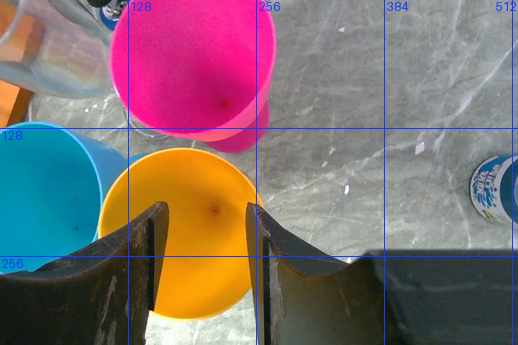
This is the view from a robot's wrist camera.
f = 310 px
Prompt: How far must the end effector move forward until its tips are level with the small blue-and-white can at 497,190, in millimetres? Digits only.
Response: 63

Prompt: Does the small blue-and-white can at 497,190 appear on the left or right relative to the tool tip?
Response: right

